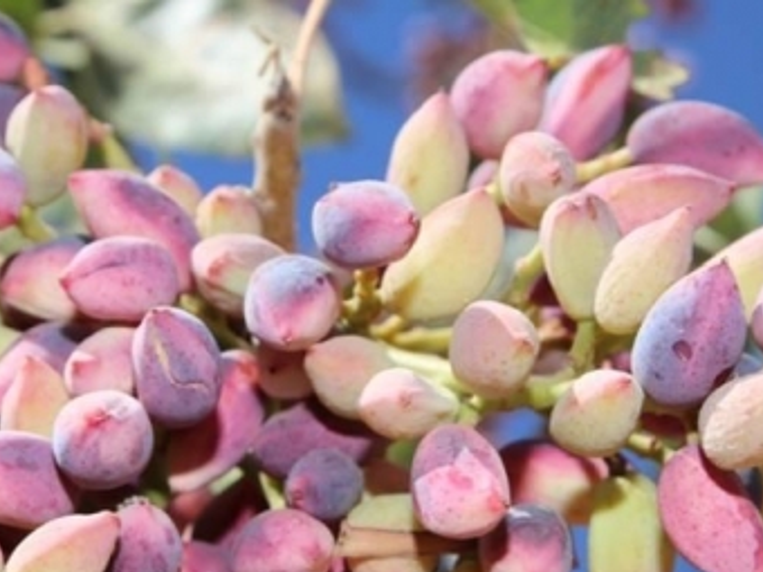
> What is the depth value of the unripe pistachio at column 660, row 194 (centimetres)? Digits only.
38.0
